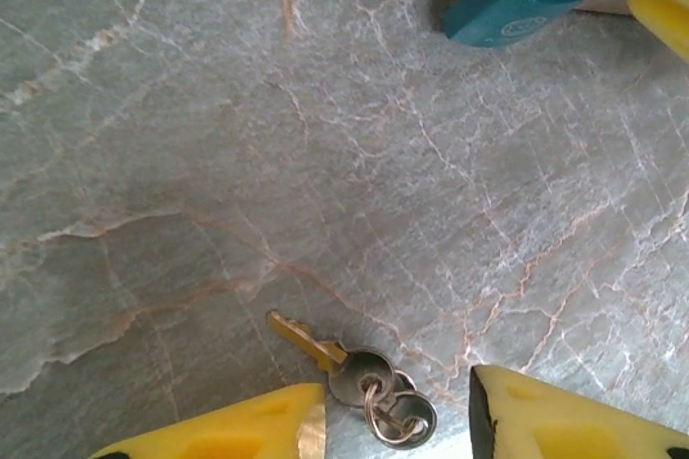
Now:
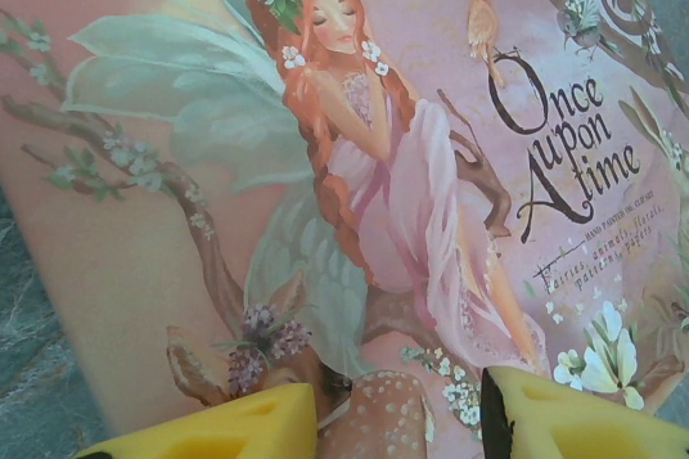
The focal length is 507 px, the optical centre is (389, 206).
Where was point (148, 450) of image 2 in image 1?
on the gripper
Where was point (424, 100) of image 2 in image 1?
out of view
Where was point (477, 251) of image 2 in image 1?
out of view
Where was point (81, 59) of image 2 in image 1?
out of view
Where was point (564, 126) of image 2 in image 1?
out of view
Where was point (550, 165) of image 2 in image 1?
out of view
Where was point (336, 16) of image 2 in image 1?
out of view
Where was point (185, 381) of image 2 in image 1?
moved
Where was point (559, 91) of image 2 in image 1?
out of view
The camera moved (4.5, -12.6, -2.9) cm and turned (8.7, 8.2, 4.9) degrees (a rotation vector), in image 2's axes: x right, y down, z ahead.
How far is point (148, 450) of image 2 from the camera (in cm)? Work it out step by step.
Match in image 1: it moves with the camera, so can't triangulate
Estimated depth ≈ 6.7 cm
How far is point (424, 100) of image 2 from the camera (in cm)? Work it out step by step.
Match in image 1: out of view, so can't triangulate
Estimated depth ≈ 13.1 cm
